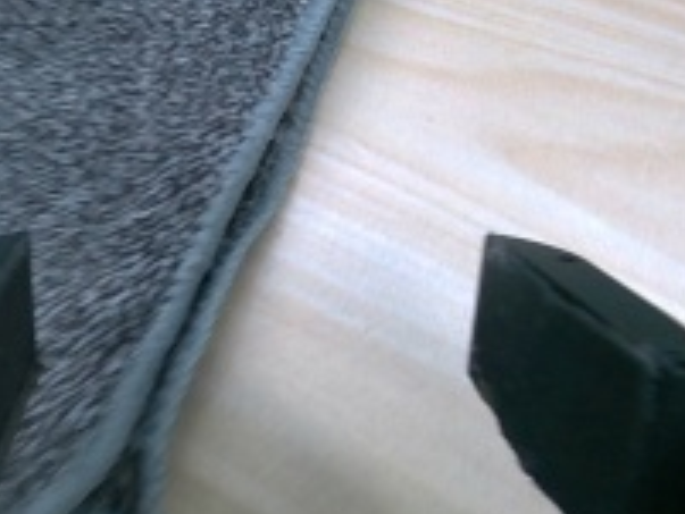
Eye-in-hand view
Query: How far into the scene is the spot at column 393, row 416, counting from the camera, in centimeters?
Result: Close to 14.0 centimeters.
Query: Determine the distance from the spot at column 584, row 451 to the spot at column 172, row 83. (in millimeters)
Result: roughly 123 millimeters
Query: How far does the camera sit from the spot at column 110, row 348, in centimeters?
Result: 13.7 centimeters, roughly.
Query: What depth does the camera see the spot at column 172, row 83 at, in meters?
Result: Its depth is about 0.169 meters.
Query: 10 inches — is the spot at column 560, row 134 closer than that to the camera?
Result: Yes.
